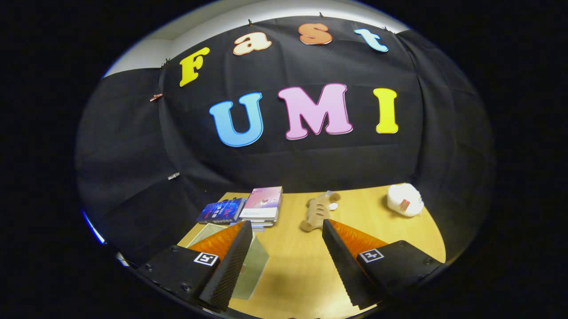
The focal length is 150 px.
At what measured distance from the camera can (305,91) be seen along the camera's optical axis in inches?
25.36

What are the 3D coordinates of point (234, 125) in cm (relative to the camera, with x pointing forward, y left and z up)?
(76.8, 31.0, 26.5)

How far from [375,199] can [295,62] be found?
0.900 metres

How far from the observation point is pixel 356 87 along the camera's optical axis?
0.599 m

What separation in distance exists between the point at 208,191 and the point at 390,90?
147.9 centimetres

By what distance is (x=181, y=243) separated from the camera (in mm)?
483

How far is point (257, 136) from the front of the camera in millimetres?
780

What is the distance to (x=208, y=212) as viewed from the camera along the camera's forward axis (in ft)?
2.204

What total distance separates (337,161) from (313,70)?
59.2cm

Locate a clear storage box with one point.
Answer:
[253, 266]

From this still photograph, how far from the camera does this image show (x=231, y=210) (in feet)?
2.081

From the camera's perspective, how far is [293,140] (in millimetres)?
766

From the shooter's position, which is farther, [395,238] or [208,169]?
[208,169]

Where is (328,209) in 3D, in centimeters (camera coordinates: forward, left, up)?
(57.3, -17.1, -21.4)

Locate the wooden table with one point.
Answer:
(293, 274)

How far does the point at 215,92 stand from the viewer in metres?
0.690

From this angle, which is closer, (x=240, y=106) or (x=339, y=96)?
(x=339, y=96)

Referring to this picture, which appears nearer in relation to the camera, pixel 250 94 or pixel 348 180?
pixel 250 94

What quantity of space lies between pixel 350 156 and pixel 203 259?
81.8 cm
